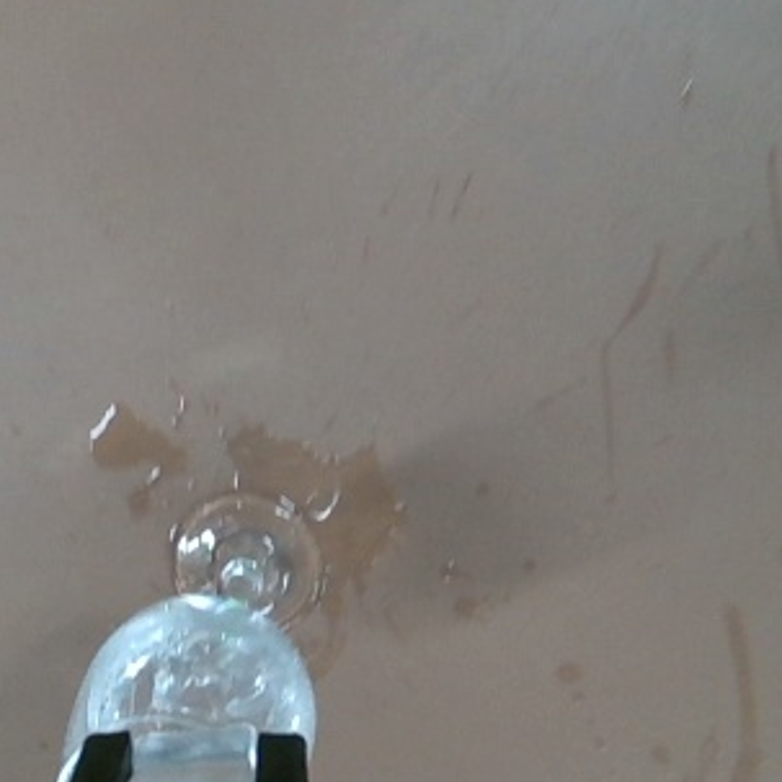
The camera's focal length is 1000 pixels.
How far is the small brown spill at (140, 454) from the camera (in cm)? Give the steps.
Actual span ≈ 3.8 cm
Endpoints: (98, 426), (167, 472)
Span in pixels = √((167 - 98)² + (472 - 426)²) = 83 px
Depth = focal length · actual span / span in pixels = 1000 · 3.8 / 83 = 45.8 cm
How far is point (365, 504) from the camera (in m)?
0.452
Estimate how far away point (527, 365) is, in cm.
43.1
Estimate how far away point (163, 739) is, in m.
0.199
